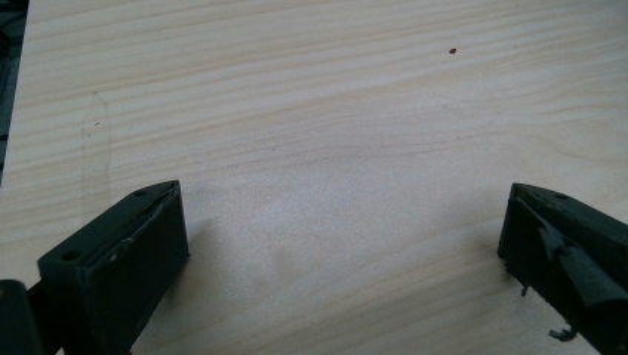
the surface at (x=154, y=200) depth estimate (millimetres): 75
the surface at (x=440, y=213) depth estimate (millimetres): 103
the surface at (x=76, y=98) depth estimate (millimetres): 124
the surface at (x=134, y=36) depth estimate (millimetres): 138
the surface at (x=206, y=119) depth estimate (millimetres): 119
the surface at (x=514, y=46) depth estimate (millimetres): 135
